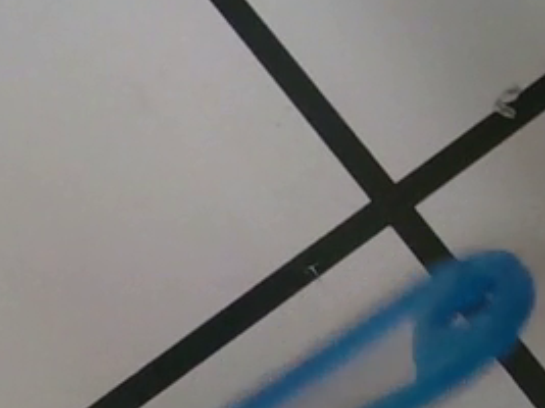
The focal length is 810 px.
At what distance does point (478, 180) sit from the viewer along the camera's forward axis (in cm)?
11.1

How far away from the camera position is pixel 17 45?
0.361 ft

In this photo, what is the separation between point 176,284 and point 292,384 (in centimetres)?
2.0

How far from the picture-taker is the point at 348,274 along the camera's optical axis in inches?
4.18

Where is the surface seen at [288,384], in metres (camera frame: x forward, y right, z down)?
(0.102, 0.002, 0.023)

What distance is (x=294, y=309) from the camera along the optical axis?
0.104 m

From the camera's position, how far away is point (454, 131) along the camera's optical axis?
112 mm

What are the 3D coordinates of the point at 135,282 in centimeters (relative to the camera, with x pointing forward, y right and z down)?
(10.3, -1.8, 1.0)

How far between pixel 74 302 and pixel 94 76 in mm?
31

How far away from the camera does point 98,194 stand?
0.106m

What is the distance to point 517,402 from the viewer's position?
0.104 meters

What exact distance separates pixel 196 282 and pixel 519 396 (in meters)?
0.043

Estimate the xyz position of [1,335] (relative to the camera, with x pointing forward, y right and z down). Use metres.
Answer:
(0.100, -0.035, 0.017)

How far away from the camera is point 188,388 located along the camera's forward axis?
0.100 m

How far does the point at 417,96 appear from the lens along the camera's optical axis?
0.371 feet

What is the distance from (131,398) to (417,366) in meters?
0.036

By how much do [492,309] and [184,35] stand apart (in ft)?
0.178

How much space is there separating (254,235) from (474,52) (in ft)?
0.128
